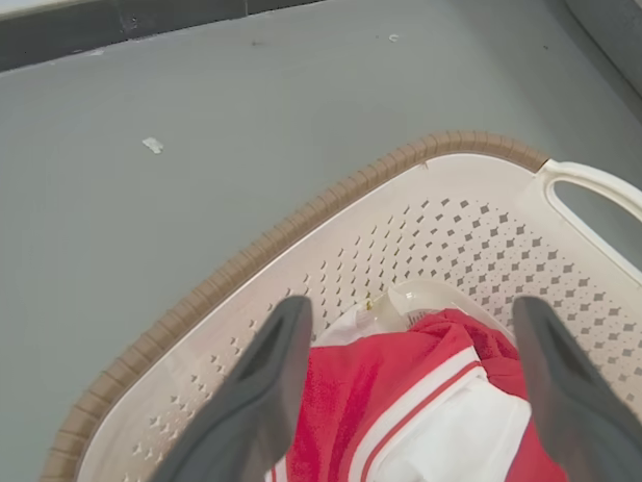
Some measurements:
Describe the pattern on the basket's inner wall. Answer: The wall is covered in rows of small holes.
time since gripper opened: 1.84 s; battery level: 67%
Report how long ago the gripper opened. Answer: 1.84 s
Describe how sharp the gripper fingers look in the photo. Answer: blurry, out of focus
How far apart, point to point, are the spot at pixel 71,24 and the cream basket at pixel 381,168? In centimetres, please. Reply in plain English. Answer: In the real scene, the spot at pixel 71,24 and the cream basket at pixel 381,168 are separated by 32.0 cm, point to point.
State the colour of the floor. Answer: grey
ok so the point at 28,129 and the cream basket at pixel 381,168, which one is further away from the camera in this shot
Reply in plain English. Answer: Between the cream basket at pixel 381,168 and the point at 28,129, the one that lies farther from the camera is the point at 28,129.
